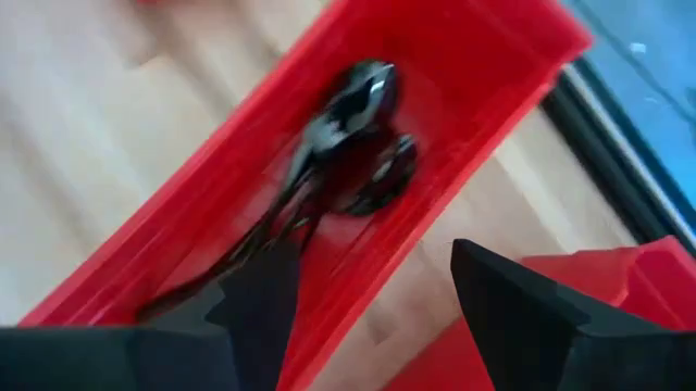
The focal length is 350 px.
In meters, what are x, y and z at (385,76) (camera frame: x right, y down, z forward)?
(0.022, -0.066, 0.199)

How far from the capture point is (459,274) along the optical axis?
9.8cm

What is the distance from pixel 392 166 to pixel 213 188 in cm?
10.2

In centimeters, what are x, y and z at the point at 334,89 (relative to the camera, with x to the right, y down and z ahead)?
(-0.7, -6.1, 20.8)

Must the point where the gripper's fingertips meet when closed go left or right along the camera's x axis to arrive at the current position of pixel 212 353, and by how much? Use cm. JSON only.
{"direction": "left", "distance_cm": 2.9}

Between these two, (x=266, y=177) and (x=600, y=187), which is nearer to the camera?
(x=266, y=177)

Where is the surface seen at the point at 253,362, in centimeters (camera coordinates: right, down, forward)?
(-1.7, 3.1, 6.4)

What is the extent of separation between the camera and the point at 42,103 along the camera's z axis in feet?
0.74

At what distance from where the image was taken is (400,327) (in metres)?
0.24

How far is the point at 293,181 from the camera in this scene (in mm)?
220

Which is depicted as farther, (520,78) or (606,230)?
(606,230)

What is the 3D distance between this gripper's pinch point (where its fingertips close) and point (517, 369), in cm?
4.8

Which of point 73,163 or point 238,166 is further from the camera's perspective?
point 73,163

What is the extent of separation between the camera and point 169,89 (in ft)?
0.77

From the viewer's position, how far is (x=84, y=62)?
9.08 inches

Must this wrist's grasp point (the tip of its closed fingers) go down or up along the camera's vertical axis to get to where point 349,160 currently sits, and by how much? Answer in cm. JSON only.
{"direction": "up", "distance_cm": 3.8}

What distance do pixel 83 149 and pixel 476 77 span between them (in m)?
0.25

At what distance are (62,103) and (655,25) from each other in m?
0.46

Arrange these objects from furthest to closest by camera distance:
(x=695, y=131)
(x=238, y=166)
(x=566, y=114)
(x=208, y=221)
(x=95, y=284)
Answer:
(x=695, y=131) → (x=566, y=114) → (x=208, y=221) → (x=238, y=166) → (x=95, y=284)

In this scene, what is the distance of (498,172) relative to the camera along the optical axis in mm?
258

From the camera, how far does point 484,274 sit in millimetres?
84

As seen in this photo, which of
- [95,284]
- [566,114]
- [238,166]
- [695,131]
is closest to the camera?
[95,284]

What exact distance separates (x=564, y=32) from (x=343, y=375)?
9.09 inches

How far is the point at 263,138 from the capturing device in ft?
0.59

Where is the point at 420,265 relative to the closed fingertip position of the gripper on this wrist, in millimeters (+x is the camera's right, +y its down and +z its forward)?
(40, 32, 135)

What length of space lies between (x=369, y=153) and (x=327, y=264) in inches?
3.00

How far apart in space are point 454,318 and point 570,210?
4.75 inches
